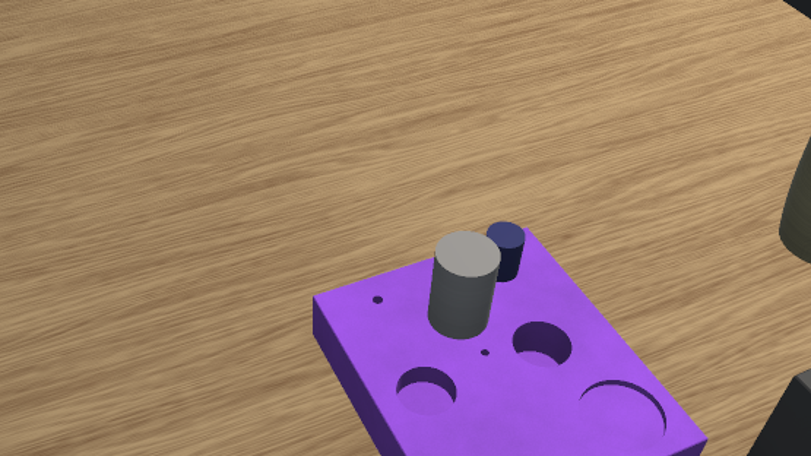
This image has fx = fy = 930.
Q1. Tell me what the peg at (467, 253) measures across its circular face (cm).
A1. 3.3 centimetres

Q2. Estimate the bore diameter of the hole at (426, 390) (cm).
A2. 3.1 centimetres

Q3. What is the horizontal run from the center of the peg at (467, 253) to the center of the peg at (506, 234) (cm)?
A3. 4.5 centimetres

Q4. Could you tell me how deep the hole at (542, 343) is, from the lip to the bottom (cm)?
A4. 2.6 centimetres

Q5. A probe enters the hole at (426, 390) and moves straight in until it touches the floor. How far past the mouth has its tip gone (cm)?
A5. 1.3 centimetres

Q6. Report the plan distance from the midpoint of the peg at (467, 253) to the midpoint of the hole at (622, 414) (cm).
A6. 9.9 centimetres

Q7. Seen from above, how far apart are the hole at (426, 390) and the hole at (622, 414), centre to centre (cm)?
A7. 9.7 centimetres

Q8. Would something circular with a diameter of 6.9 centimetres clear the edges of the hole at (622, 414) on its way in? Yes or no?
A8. no

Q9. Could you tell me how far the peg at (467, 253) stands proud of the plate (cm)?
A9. 4.8 centimetres

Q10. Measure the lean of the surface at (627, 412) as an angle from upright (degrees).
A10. 90°

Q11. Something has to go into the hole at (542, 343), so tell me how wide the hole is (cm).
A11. 3.1 centimetres

